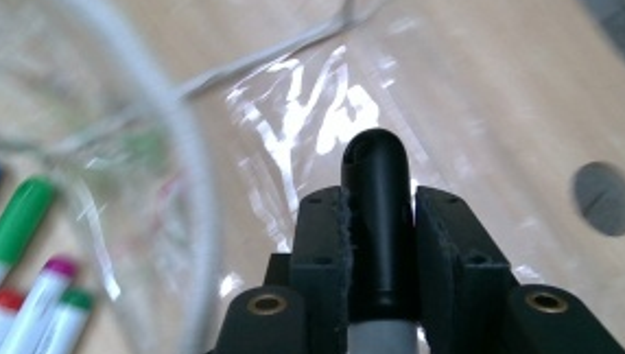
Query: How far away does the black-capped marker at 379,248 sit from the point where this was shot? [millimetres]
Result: Somewhere near 92 millimetres.
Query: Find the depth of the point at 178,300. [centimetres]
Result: Estimated at 25.2 centimetres.
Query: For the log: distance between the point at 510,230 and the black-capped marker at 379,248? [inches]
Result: ~8.5 inches
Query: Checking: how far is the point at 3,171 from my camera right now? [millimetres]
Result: It's about 265 millimetres away.
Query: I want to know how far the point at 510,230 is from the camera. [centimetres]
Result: Estimated at 27.9 centimetres.
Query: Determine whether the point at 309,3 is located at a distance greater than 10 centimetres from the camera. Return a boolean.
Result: true
